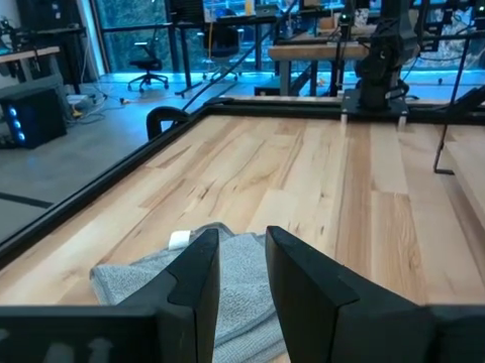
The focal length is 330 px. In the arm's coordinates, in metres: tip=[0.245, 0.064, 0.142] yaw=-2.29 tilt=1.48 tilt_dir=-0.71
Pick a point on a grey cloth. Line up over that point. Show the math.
Grey cloth: at (249, 342)
Where the gripper would land: below the picture
Offset right in the picture ≈ 0.008 m
Offset up in the picture ≈ 0.071 m
Picture right, in the arm's axes = (cos(yaw), sin(yaw)) = (cos(-2.29), sin(-2.29)) = (-0.659, -0.752)
Picture up, in the arm's axes = (-sin(yaw), cos(yaw)) = (0.752, -0.659)
Move = offset right * picture right + offset up * picture up = 0.008 * (-0.659, -0.752) + 0.071 * (0.752, -0.659) = (0.048, -0.053) m
Target = tip + move = (0.245, 0.064) + (0.048, -0.053) = (0.293, 0.011) m
Distance to move = sqrt(0.048^2 + (-0.053)^2) = 0.072 m
Lined up to begin with (within 0.02 m)? 0.072 >= 0.02, so no
